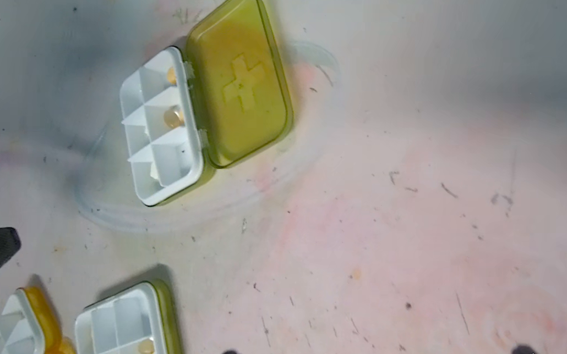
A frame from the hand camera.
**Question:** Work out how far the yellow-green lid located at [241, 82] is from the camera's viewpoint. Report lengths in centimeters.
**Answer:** It's about 25.5 centimeters away.

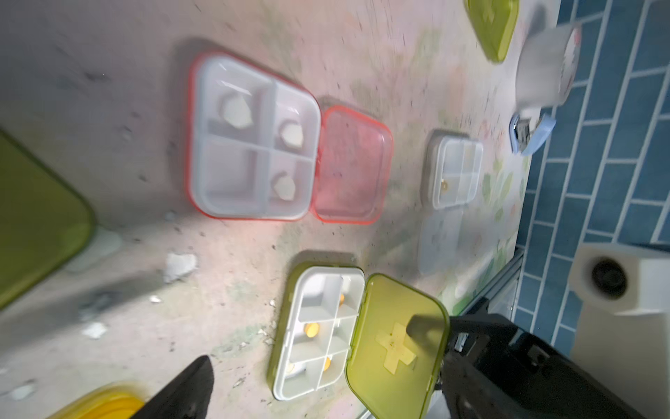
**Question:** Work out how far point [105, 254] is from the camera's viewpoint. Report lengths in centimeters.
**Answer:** It's about 10.3 centimeters away.

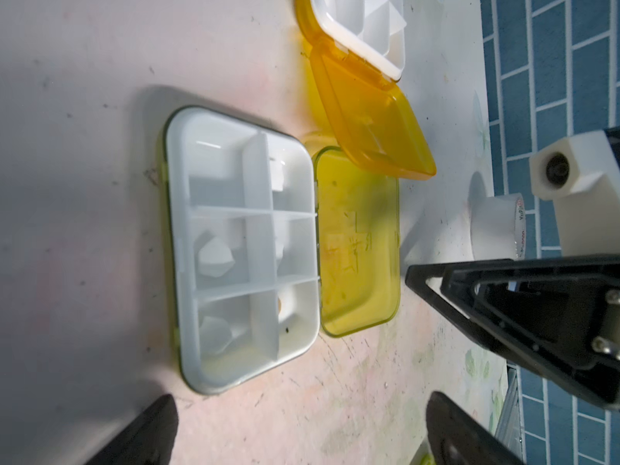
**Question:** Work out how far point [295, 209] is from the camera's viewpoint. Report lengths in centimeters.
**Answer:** It's about 12.4 centimeters away.

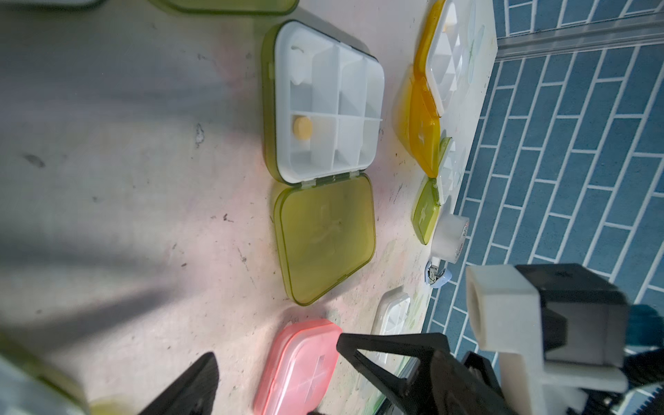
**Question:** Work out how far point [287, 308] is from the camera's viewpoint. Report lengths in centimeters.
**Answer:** It's about 17.1 centimeters away.

